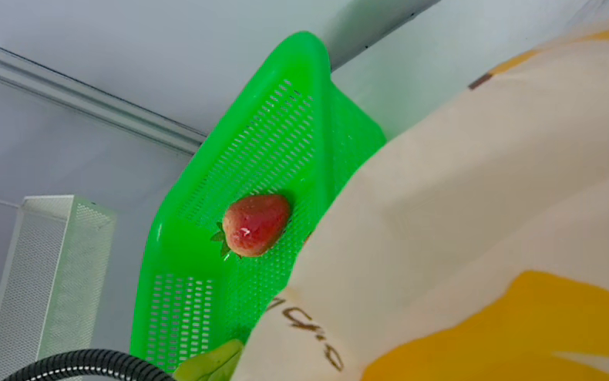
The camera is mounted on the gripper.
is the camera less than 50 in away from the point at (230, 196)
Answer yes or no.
yes
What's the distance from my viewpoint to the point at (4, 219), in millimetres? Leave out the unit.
685
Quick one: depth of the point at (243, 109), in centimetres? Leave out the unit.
47.6
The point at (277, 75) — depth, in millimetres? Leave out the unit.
438
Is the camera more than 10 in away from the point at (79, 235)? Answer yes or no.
yes
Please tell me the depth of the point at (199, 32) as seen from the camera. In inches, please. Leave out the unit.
23.6
